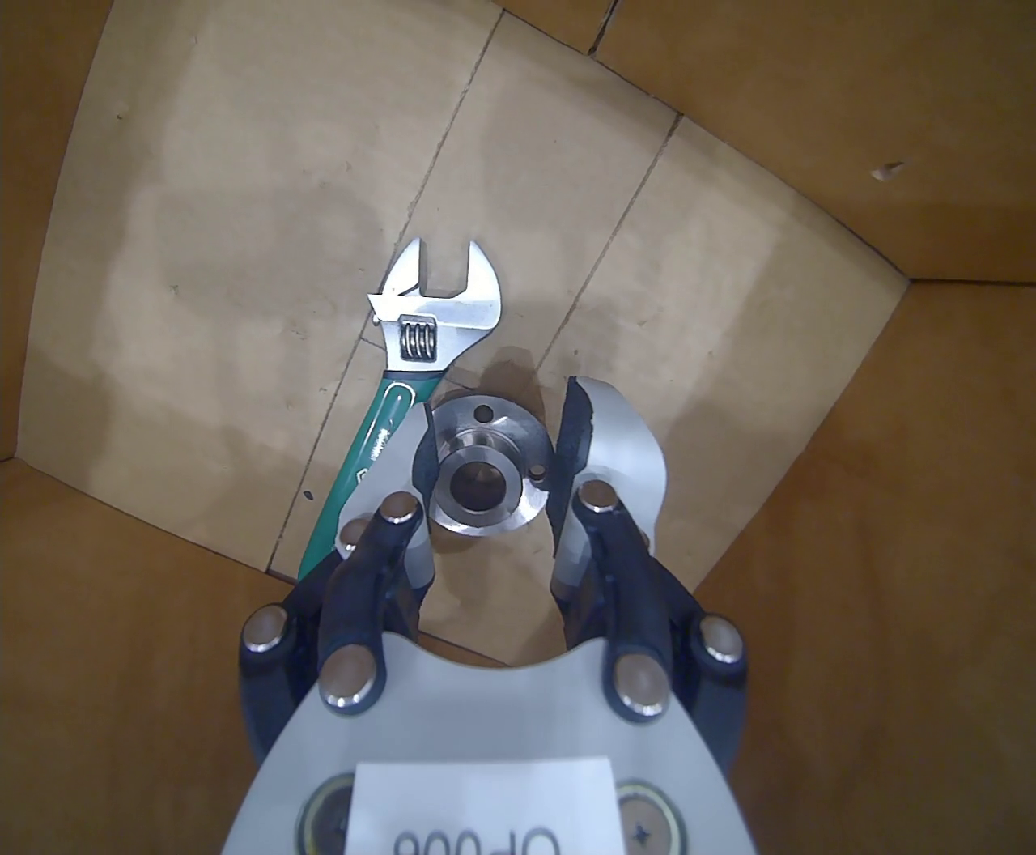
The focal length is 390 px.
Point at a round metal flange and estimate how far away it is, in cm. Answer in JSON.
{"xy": [494, 449], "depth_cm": 12.2}
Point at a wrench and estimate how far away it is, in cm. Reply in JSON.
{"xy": [426, 333], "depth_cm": 13.2}
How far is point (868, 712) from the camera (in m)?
0.093
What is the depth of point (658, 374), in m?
0.143
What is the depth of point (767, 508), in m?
0.157
